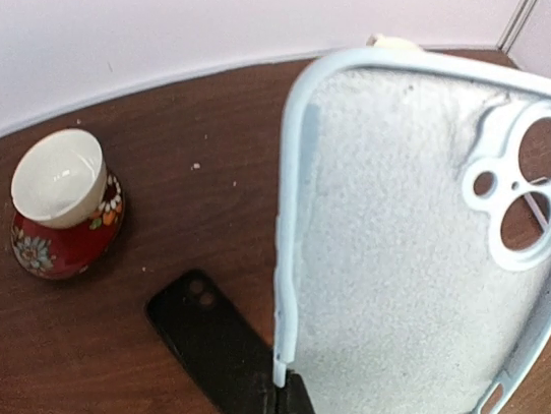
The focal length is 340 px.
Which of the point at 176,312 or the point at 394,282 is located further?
the point at 176,312

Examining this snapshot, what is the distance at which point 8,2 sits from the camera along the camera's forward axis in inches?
11.88

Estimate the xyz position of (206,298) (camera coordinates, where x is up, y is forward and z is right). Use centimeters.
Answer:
(-9.2, 33.1, -6.9)

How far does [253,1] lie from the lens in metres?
0.451

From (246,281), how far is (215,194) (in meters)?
0.111

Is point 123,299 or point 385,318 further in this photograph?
point 123,299

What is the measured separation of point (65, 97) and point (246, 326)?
0.453 meters

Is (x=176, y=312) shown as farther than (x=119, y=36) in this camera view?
No

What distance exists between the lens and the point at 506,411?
27.7cm

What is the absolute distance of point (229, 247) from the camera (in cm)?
36.3

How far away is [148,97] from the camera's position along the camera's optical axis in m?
0.475

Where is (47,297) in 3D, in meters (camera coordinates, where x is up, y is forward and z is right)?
(-0.100, 0.316, -0.256)

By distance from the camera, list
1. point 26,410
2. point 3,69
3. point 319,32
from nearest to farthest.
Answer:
point 26,410
point 3,69
point 319,32

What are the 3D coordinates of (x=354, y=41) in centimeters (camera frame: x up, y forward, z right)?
(30.5, 56.9, 14.5)

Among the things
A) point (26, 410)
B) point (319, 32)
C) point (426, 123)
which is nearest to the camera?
point (426, 123)

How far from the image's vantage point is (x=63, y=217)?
0.298 m

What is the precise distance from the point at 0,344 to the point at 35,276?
94 mm

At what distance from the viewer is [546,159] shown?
473 millimetres

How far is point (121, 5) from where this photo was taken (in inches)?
15.09

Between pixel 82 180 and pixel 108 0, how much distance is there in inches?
9.82

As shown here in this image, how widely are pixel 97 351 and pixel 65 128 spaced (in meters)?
0.329

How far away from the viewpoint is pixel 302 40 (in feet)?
1.760

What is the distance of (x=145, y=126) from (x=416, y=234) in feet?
1.478
